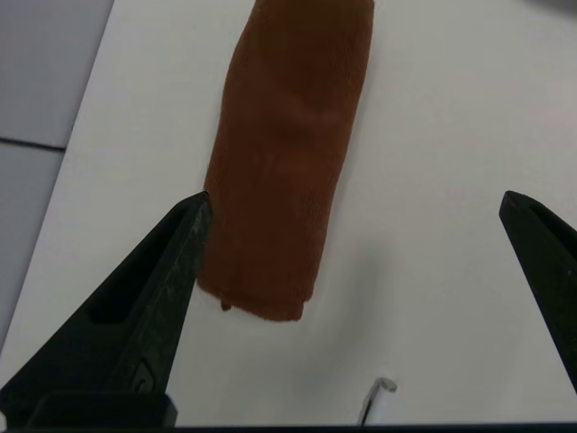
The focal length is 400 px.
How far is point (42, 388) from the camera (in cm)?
6.2
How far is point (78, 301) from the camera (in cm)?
26.6
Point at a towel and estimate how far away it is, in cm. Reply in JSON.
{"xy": [295, 76], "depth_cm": 18.8}
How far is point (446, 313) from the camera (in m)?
0.221
